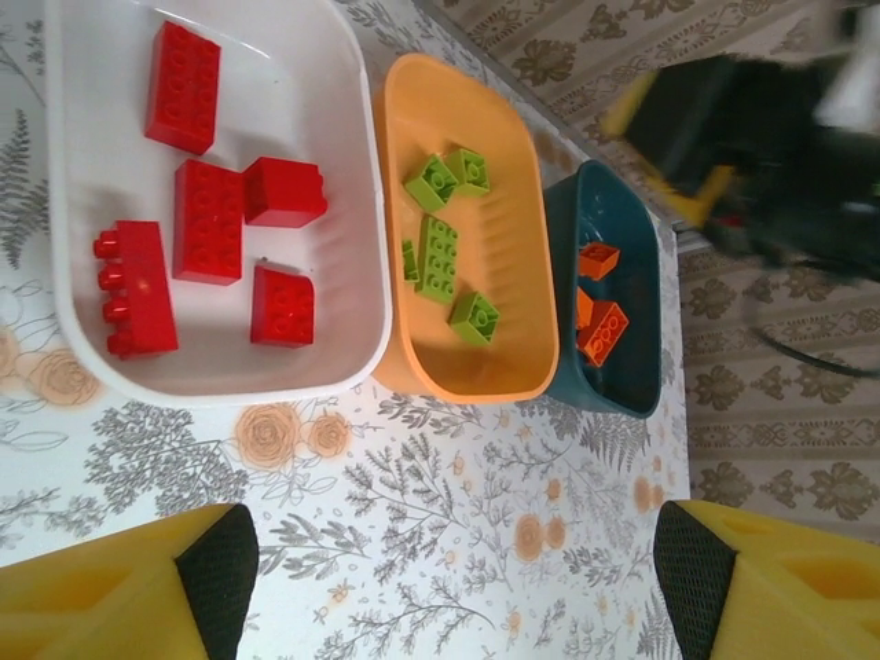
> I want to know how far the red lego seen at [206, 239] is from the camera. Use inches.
11.3 in, roughly.
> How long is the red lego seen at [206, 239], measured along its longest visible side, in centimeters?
That's around 6.5 cm.
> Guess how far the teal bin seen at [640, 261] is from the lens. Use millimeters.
It's roughly 601 mm from the lens.
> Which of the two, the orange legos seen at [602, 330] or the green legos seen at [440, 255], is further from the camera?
The orange legos is further away.
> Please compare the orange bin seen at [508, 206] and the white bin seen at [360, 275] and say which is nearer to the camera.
Going with the white bin.
